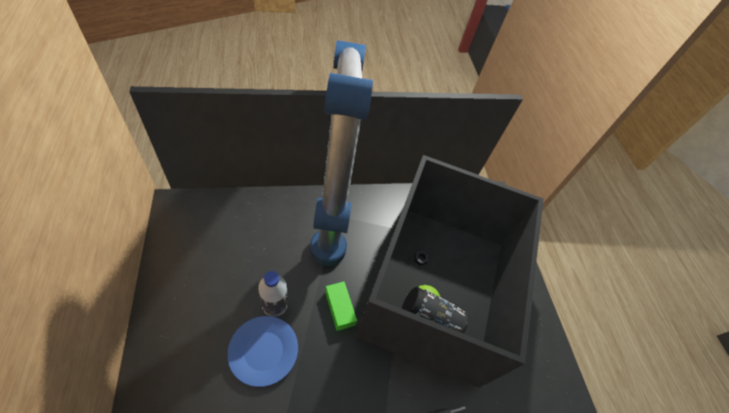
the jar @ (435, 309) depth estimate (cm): 83.8
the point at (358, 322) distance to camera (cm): 94.6
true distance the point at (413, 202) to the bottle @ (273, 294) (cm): 46.6
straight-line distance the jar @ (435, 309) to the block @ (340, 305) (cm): 22.1
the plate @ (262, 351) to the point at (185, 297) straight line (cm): 22.3
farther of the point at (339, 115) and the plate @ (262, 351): plate @ (262, 351)
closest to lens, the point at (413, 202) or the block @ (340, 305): block @ (340, 305)
